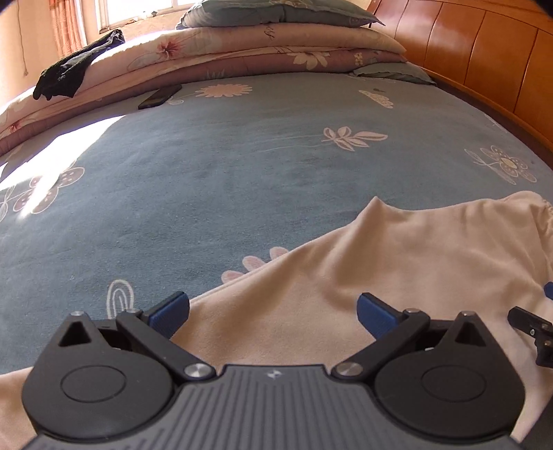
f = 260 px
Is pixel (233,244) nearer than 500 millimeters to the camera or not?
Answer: Yes
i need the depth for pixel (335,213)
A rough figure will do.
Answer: It's roughly 262 millimeters from the lens.
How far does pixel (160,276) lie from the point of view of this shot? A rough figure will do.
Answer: Pixel (160,276) sits about 204 millimeters away.
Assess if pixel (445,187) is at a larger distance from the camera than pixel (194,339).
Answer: Yes
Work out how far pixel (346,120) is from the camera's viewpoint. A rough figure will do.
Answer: It's about 430 millimeters away.
